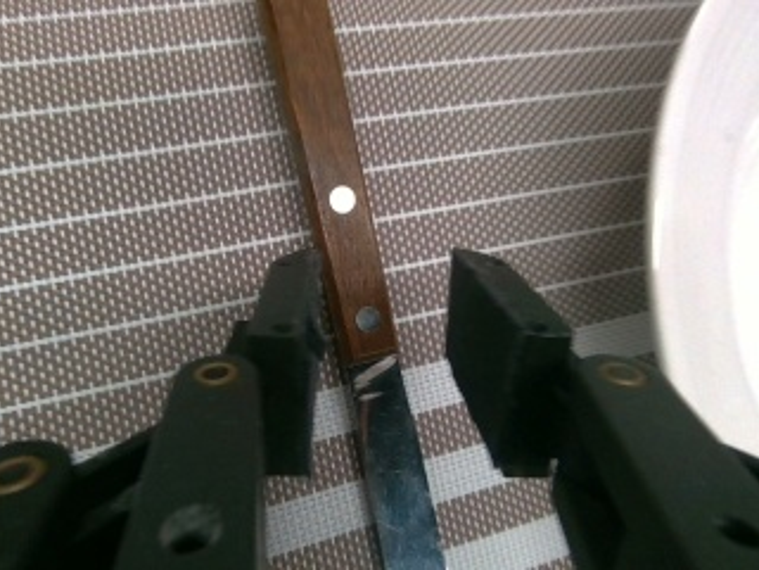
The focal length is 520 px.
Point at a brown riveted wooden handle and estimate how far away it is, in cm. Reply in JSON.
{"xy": [311, 46], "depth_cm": 11.8}
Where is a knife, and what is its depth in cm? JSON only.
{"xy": [319, 89], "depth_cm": 11.8}
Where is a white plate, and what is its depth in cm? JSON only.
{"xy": [748, 328], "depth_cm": 14.0}
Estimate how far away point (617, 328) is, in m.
0.139
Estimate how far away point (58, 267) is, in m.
0.114
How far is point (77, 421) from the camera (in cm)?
11.2
